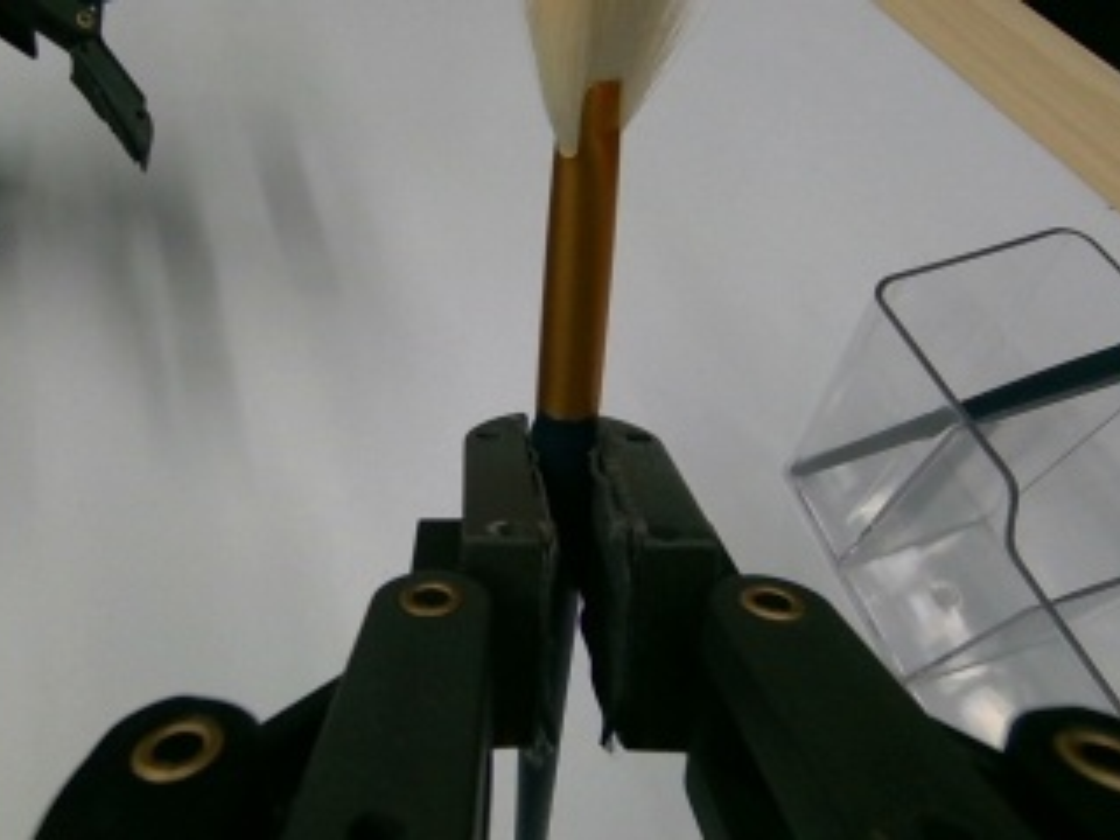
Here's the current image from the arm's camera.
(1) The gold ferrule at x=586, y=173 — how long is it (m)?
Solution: 0.038 meters
